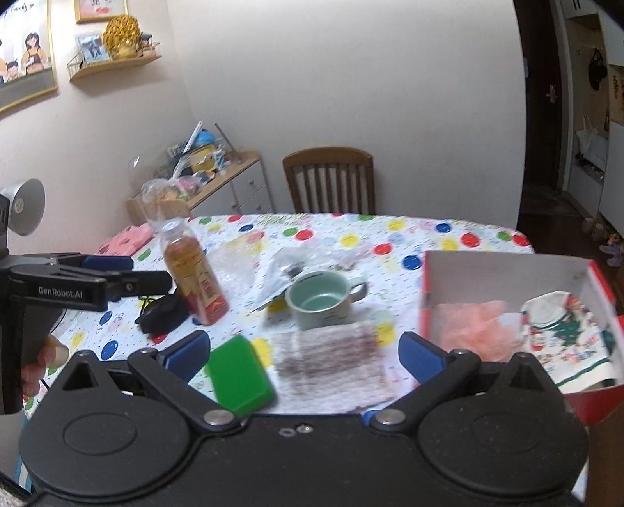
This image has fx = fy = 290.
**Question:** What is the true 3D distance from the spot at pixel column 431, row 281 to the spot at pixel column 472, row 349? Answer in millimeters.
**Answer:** 145 mm

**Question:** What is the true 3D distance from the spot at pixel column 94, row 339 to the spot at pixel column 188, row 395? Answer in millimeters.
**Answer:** 627 mm

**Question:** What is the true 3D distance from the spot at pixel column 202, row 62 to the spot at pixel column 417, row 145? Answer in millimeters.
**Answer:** 1138 mm

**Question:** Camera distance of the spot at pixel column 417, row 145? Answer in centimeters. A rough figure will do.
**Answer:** 114 cm

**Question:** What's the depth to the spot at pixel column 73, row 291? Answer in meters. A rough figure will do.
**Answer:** 0.14 m

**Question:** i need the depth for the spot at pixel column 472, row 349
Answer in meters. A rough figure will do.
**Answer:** 0.26 m

